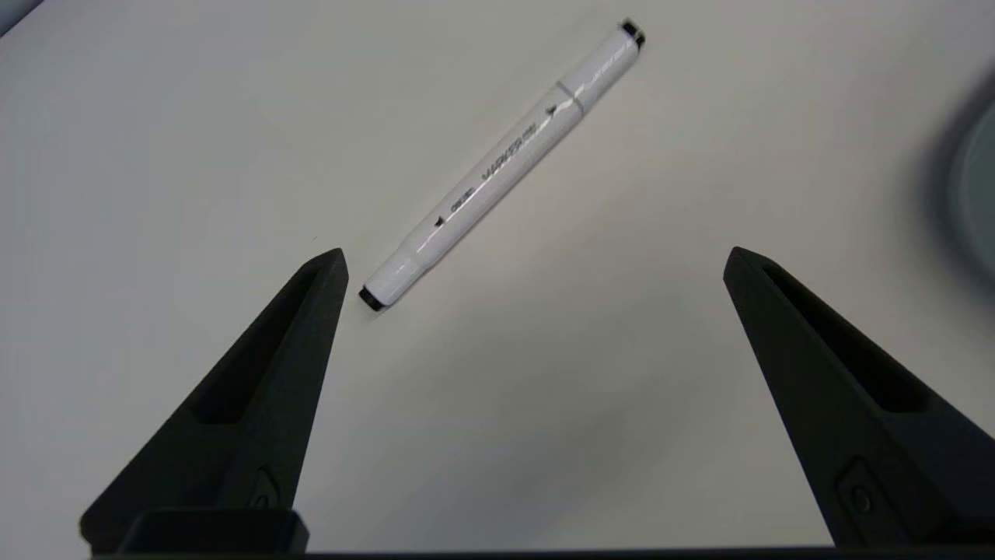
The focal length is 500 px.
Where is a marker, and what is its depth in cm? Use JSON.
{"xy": [578, 90], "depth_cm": 19.8}
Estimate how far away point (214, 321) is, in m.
0.228
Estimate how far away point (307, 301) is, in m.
0.098
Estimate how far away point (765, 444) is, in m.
0.212
